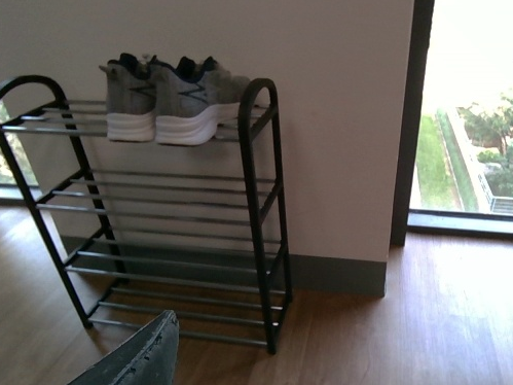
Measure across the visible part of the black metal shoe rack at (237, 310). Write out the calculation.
True size ≈ 53.7 cm
Opposite edges: (30, 212), (285, 216)
Size in pixels = √((285 − 30)² + (216 − 212)²) = 255 px
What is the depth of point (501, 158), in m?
1.215
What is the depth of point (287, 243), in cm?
99.0
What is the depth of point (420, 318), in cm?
105.2
